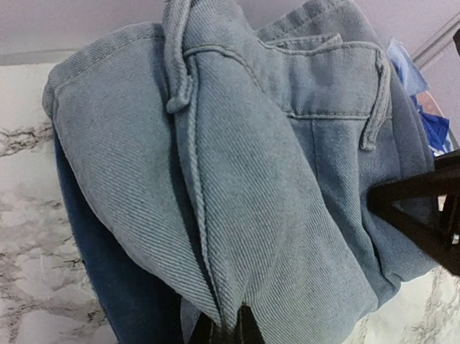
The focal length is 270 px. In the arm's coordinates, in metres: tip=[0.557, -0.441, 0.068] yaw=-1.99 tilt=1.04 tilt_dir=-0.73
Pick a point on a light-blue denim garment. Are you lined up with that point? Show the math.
Light-blue denim garment: pixel (228, 146)
Going straight down, the gripper lands at: (183, 319)
Offset right in the image ≈ -0.016 m, ignoring height (the point only appears right of the landing spot because of the viewpoint)
Offset up in the image ≈ 0.054 m
Image right, in the arm's axes = (cos(yaw), sin(yaw)) = (cos(-1.99), sin(-1.99)) = (-0.407, -0.913)
Image up, in the arm's axes = (-sin(yaw), cos(yaw)) = (0.913, -0.407)
Move = offset right * image right + offset up * image up = -0.016 * (-0.407, -0.913) + 0.054 * (0.913, -0.407) = (0.056, -0.007) m
Goal = tip + move = (0.557, -0.441) + (0.056, -0.007) = (0.613, -0.448) m
Distance to move = sqrt(0.056^2 + (-0.007)^2) = 0.056 m
Lined up (within 0.02 m)? 0.056 >= 0.02, so no
